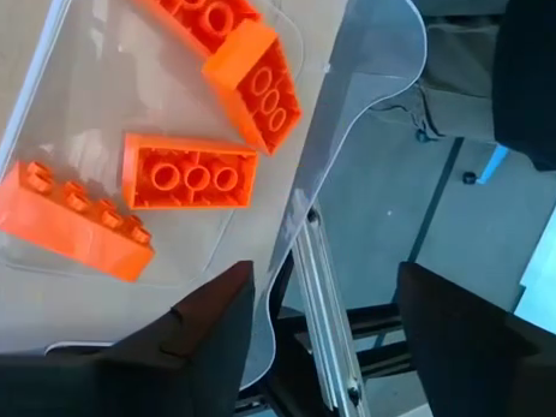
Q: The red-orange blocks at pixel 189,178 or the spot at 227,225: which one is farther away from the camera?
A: the spot at 227,225
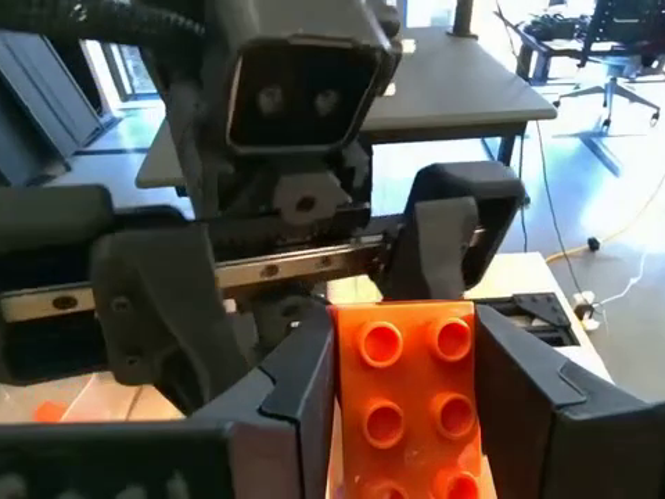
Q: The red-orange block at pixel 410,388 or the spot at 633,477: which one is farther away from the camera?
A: the red-orange block at pixel 410,388
